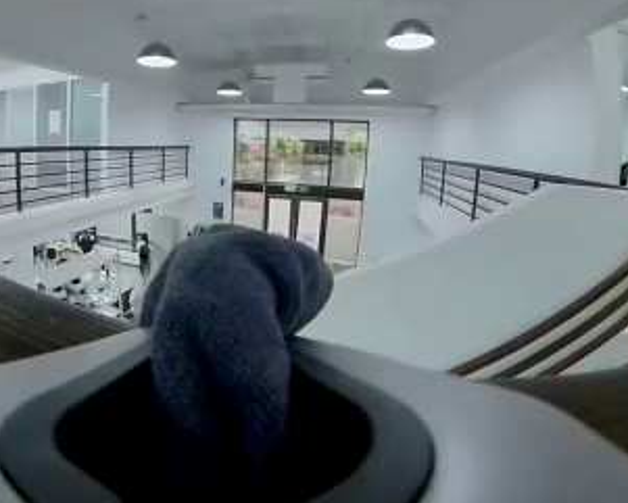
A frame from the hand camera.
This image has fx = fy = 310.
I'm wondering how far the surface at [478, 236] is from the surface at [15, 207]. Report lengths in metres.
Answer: roughly 4.899 m
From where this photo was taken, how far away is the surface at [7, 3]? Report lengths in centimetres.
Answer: roughly 165.2 cm
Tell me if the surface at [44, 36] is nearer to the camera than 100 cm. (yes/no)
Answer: no
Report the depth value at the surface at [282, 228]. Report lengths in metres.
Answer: roughly 8.245 m
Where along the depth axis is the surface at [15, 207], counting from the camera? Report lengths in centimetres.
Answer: roughly 296.4 cm
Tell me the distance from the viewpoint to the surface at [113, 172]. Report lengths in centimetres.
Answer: roughly 493.6 cm
